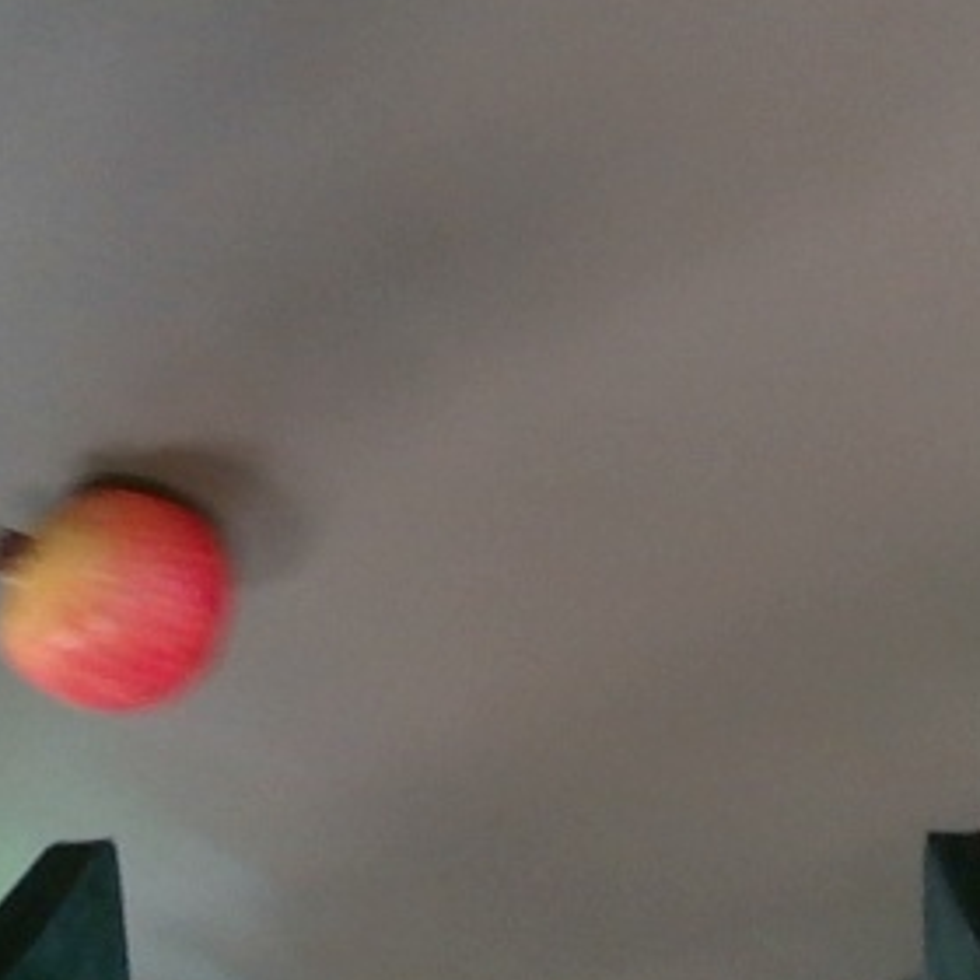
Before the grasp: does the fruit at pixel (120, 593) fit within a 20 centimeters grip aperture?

yes

